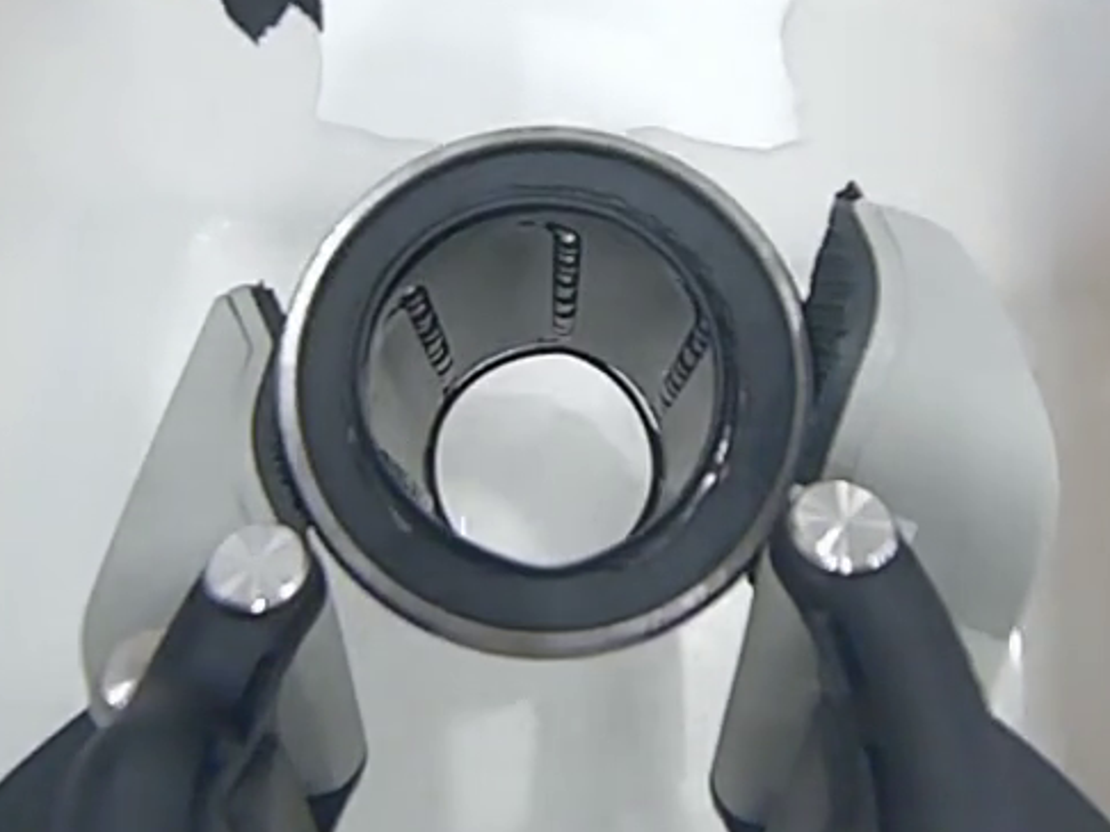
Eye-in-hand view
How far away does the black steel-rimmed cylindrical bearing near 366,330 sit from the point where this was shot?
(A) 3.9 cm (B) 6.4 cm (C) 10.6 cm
C
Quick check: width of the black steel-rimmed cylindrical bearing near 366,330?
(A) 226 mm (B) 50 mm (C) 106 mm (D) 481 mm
B
